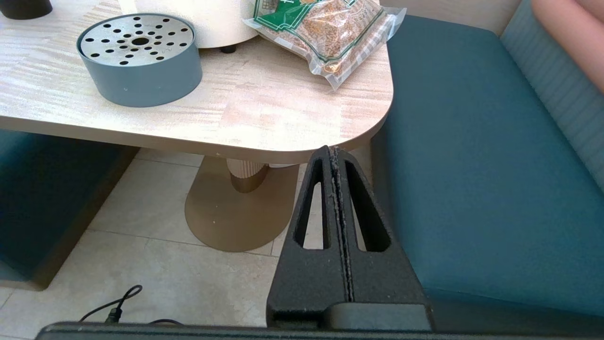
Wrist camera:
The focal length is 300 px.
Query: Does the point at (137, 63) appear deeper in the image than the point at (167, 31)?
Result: nope
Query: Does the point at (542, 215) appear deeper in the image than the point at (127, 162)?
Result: nope
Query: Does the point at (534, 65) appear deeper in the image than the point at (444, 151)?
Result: yep
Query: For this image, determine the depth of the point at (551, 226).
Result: Roughly 25.2 inches from the viewpoint.
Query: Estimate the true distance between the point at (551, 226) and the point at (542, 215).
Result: roughly 1.1 inches
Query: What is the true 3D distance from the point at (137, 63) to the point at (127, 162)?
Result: 38.9 inches
